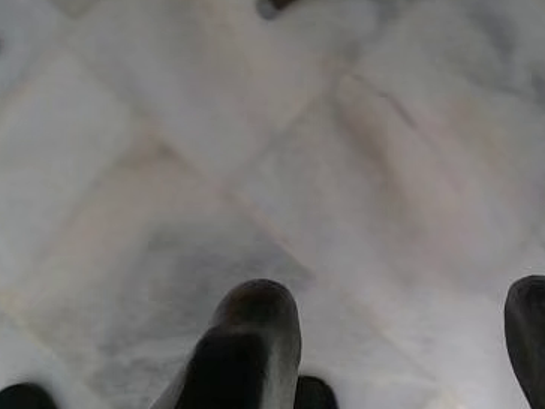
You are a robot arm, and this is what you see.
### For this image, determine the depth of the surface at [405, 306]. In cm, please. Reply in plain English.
Looks like 64.1 cm.

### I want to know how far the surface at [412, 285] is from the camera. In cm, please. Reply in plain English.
Depth: 64.5 cm.

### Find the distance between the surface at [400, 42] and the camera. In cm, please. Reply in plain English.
Roughly 71.2 cm.

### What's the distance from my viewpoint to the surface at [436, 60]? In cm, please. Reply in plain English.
70.2 cm from the camera.

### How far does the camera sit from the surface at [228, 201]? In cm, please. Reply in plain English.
Looks like 69.4 cm.

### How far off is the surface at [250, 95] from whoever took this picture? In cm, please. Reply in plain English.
I'd estimate 72.0 cm.

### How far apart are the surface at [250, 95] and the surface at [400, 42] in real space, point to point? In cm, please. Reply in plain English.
Looks like 18.5 cm.

